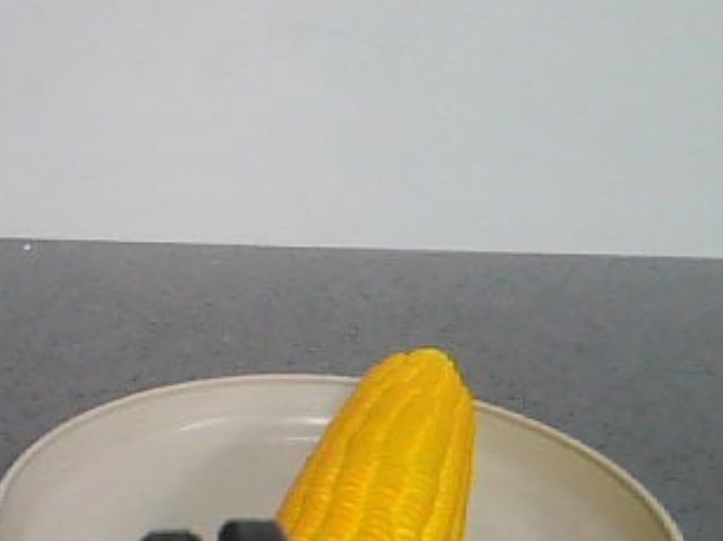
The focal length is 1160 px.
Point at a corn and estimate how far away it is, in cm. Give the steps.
Location: (375, 506)
Opposite edges: (286, 497), (462, 533)
Span in the image = √((462 − 286)² + (533 − 497)²) = 180 px
True span ≈ 4.8 cm
Depth = focal length × true span / span in the image = 1160 × 4.8 / 180 = 30.9 cm
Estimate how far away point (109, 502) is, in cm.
37.0
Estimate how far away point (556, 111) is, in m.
0.646
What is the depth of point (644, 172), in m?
0.657
